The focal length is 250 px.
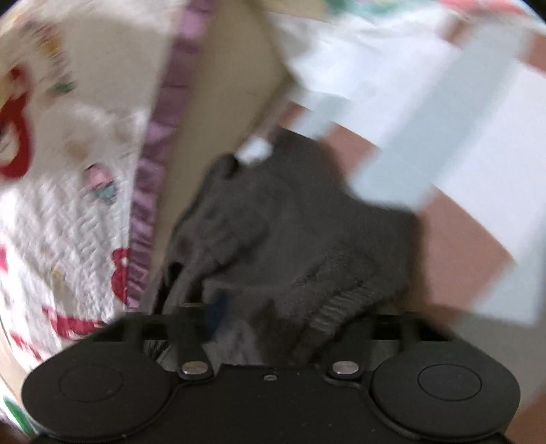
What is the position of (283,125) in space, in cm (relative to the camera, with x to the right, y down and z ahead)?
(1.9, -14.7, 30.9)

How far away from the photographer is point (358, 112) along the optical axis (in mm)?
207

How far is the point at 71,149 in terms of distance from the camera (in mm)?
309

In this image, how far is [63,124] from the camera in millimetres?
279

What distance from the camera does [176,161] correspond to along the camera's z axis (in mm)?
380

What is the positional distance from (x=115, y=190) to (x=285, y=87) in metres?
0.326

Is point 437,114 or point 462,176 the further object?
point 437,114

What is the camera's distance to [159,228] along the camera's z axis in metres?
0.447

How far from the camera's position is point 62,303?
0.485 m

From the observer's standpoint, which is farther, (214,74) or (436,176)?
(214,74)

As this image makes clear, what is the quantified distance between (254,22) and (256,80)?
98 mm

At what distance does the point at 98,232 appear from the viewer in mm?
412

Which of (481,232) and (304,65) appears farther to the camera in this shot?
(304,65)

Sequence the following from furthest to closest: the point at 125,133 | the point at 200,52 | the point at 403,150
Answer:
the point at 125,133, the point at 200,52, the point at 403,150

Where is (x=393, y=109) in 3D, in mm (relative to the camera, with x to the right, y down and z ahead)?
(103, -108, 175)

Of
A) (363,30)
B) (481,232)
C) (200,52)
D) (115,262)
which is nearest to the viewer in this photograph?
(481,232)

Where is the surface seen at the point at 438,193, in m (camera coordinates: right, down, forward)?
(0.103, -0.028, 0.129)

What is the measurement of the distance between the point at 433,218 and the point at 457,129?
6.7cm

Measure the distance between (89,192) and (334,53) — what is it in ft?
1.443

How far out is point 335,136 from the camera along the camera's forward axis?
8.60 inches

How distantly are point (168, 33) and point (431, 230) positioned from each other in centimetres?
36.8

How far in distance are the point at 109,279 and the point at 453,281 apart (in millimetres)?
588

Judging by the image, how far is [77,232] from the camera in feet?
1.300
